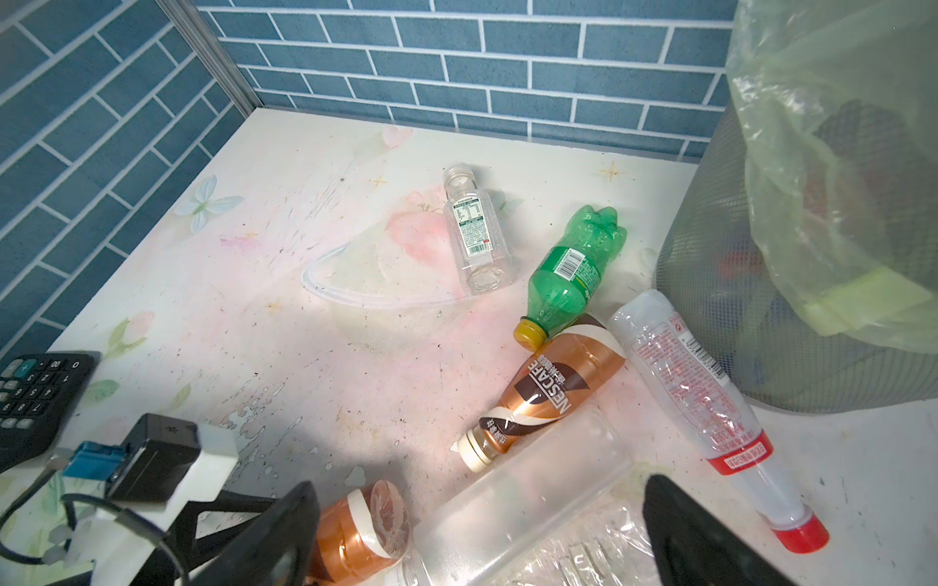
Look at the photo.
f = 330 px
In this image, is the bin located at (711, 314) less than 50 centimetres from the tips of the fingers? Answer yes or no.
yes
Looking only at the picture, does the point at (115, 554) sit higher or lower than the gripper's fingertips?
lower
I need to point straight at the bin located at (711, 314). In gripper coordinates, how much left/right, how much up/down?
19.2 centimetres to the right and 3.7 centimetres down
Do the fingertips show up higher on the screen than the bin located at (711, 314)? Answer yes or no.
no
